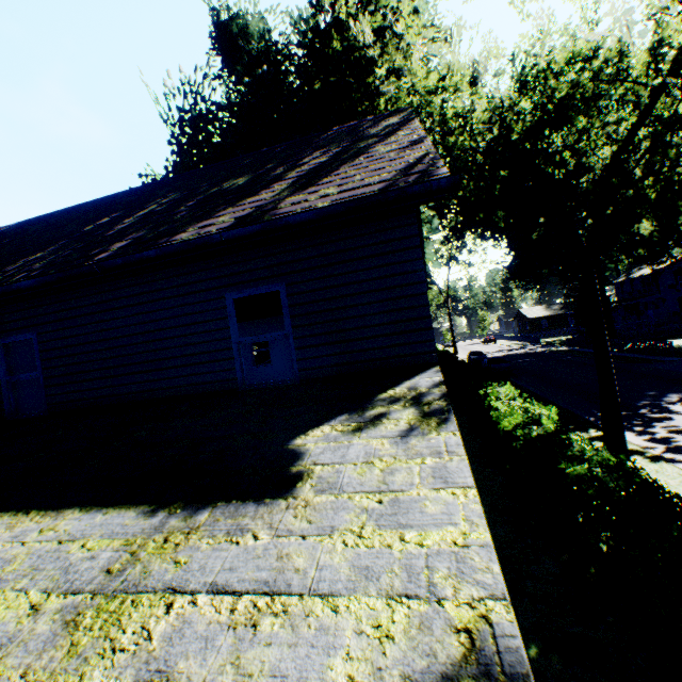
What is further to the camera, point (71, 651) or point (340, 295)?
point (340, 295)

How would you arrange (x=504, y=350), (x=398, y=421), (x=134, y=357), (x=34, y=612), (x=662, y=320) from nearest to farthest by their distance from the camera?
(x=34, y=612) → (x=398, y=421) → (x=134, y=357) → (x=662, y=320) → (x=504, y=350)

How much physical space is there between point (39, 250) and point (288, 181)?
6.01 meters

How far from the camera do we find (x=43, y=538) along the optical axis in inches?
100

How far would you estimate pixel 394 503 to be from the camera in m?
2.18

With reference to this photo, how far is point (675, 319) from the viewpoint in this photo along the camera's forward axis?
143 feet

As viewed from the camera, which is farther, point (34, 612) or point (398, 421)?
point (398, 421)

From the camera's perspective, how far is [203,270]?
5.58 meters

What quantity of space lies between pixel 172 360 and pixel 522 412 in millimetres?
9610

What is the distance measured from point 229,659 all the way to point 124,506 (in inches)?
72.7

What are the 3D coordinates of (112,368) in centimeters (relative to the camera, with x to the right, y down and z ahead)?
(-404, 48, 603)

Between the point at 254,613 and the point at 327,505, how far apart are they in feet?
2.51

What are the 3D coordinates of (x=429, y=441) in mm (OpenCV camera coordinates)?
(741, 838, 2838)

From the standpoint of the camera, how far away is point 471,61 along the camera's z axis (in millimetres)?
9219

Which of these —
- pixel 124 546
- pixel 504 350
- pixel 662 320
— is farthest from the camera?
pixel 504 350

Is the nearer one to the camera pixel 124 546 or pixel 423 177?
pixel 124 546

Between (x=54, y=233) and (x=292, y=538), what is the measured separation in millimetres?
10790

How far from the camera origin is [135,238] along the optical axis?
628cm

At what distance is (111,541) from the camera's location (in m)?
2.36

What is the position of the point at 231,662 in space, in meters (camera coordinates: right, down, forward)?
(-0.46, 1.34, 1.43)

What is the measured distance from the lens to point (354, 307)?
5043 mm

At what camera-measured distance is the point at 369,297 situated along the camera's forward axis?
499 cm

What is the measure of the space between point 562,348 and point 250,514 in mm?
50462
